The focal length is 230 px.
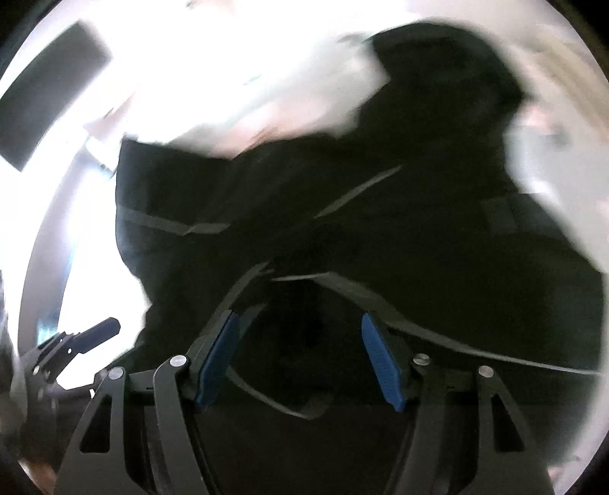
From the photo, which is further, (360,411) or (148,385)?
(360,411)

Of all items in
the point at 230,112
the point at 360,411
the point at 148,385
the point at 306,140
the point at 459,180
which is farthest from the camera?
the point at 230,112

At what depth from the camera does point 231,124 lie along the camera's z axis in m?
0.428

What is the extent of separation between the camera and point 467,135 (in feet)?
0.741

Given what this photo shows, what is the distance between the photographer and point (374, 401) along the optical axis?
0.530 ft

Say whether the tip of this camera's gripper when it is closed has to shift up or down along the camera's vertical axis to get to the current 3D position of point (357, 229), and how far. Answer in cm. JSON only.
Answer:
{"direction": "up", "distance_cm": 6.0}

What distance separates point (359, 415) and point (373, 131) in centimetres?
32.1

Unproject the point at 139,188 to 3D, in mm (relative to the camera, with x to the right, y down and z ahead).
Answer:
(-234, -91, 264)

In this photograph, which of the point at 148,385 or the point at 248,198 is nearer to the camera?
the point at 148,385

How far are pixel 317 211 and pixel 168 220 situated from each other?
0.192 metres

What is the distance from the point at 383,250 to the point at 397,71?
11.71 inches

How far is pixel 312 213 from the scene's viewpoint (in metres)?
0.253

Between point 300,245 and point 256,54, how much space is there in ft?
2.755

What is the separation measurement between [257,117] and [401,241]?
1.259 feet

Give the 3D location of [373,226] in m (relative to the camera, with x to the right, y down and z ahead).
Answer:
(0.072, -0.027, 0.229)

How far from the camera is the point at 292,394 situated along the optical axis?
0.609ft

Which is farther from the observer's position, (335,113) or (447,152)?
(335,113)

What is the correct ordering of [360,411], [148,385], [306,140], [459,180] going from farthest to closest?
[306,140] → [459,180] → [360,411] → [148,385]

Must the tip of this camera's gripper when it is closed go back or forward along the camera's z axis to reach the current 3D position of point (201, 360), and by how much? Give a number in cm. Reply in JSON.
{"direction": "back", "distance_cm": 5.3}

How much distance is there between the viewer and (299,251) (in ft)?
0.753

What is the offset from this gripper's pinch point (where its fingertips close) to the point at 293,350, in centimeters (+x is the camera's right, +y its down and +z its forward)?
(-1.0, 5.5, 7.5)

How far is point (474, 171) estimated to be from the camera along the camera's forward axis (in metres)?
0.214

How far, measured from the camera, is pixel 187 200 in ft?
0.916

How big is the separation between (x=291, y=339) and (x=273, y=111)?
41.8 centimetres

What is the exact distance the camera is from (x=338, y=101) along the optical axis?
36.4cm

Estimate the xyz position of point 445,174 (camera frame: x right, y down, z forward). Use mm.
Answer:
(167, -91, 225)

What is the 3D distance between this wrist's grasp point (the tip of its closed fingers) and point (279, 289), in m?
0.100
